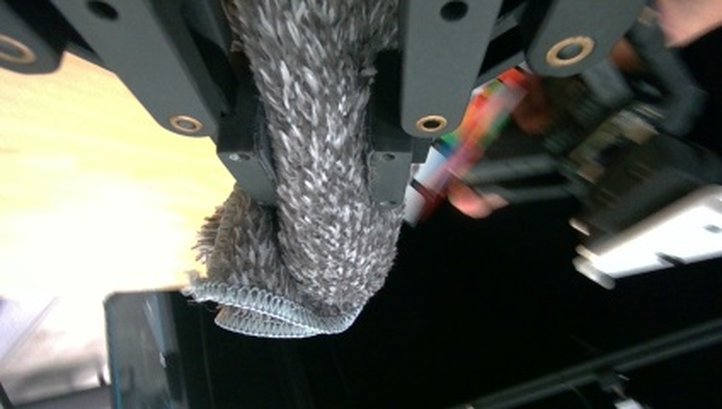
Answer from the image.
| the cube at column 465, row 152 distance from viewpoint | 19.5 cm |
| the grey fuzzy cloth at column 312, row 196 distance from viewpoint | 8.5 cm |
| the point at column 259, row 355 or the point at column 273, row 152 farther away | the point at column 259, row 355 |
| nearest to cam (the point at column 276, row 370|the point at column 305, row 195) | the point at column 305, row 195 |
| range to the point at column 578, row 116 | 18.2 cm |
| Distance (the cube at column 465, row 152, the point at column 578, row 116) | 5.6 cm |
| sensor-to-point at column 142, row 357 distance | 155.0 cm |
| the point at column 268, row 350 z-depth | 137.6 cm |
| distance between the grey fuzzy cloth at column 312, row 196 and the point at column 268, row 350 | 144.1 cm |
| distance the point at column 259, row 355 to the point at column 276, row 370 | 8.4 cm |
